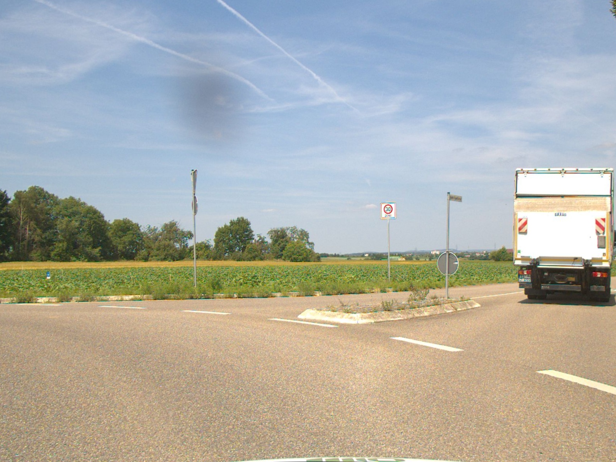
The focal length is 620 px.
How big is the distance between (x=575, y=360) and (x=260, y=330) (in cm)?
515

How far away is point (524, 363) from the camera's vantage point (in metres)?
7.87

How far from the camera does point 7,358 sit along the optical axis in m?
7.90

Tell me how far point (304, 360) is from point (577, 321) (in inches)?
289

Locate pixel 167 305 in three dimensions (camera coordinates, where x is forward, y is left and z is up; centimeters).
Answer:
(1695, 380, -191)

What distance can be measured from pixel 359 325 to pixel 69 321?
223 inches

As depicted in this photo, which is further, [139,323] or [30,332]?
[139,323]

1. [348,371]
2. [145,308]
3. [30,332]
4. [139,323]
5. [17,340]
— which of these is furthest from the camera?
[145,308]

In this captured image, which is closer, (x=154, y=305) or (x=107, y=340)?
(x=107, y=340)

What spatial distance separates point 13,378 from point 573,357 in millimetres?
6873

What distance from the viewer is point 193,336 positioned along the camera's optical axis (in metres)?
10.1

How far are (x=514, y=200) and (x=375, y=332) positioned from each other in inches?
328

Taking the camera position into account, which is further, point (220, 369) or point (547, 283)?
point (547, 283)

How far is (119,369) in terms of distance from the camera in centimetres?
728

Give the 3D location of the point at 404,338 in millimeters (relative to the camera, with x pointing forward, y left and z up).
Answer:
(10030, -1556, -1664)

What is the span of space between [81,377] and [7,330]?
498 cm

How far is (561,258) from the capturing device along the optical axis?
16793mm

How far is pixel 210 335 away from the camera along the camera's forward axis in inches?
404

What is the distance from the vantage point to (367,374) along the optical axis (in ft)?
23.4

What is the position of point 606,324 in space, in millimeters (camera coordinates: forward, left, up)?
(11879, -5764, -1727)

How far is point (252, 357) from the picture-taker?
8.15 meters

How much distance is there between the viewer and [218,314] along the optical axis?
14019 millimetres

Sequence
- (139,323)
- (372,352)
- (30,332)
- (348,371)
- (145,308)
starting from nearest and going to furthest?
(348,371)
(372,352)
(30,332)
(139,323)
(145,308)
